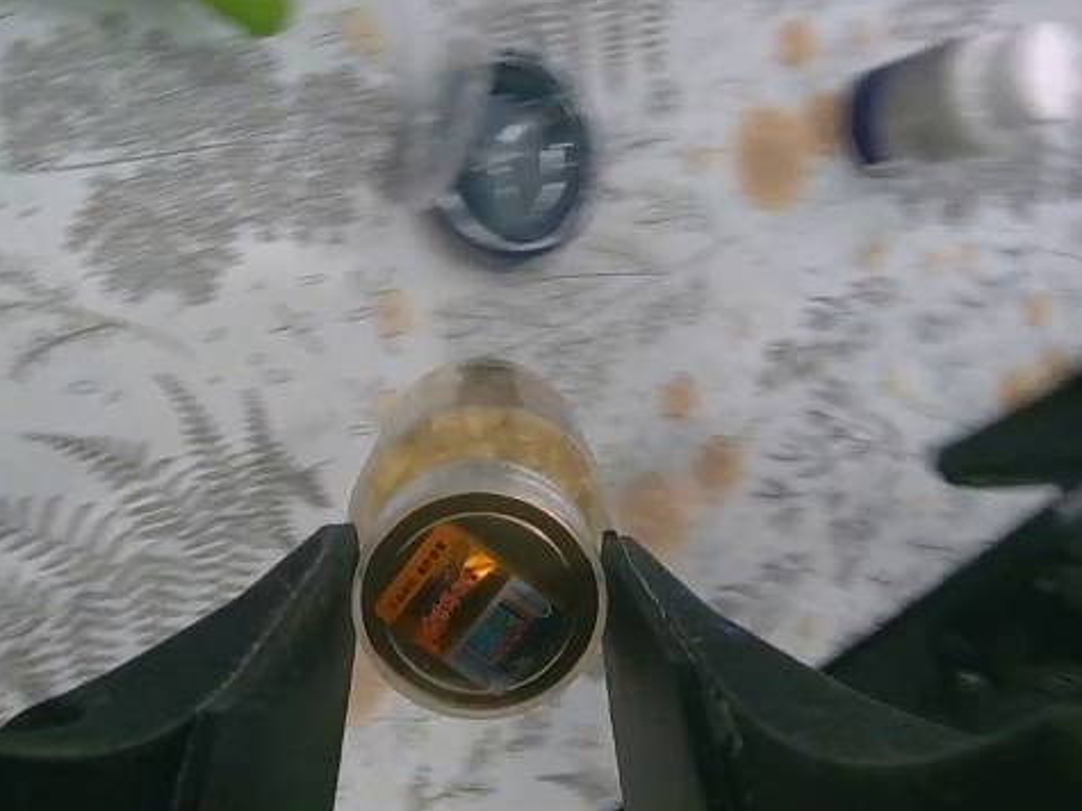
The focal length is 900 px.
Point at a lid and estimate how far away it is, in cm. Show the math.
Location: (513, 201)
Edges: (476, 141), (588, 188)
Size in the image = sqrt((588 - 476)**2 + (188 - 141)**2) = 121 px
Physical size ~ 4.5 cm
Distance from the camera = focal length * physical size / size in the image = 900 * 4.5 / 121 = 33.5 cm
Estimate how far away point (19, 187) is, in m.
0.261
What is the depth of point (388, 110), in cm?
31.3
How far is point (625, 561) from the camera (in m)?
0.128
